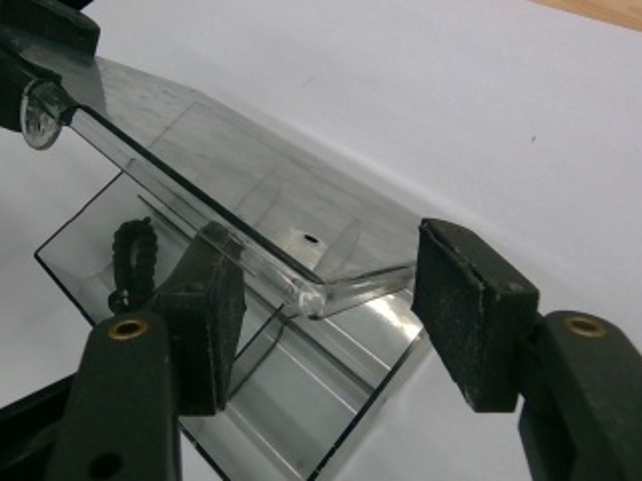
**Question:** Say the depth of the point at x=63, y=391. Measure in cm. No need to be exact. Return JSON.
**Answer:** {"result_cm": 6}

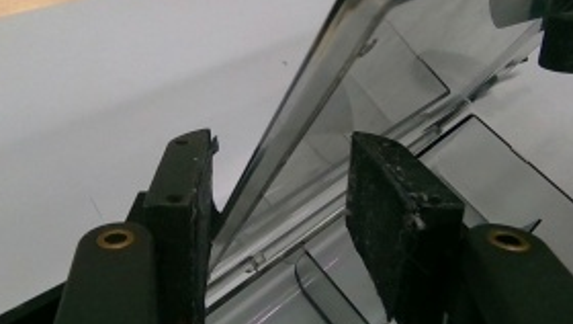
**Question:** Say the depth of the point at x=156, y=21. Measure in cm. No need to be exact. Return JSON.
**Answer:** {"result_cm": 28}

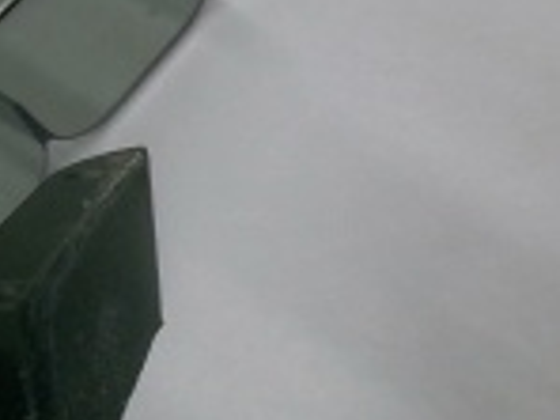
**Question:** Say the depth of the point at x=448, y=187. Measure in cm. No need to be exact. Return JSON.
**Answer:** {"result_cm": 17}

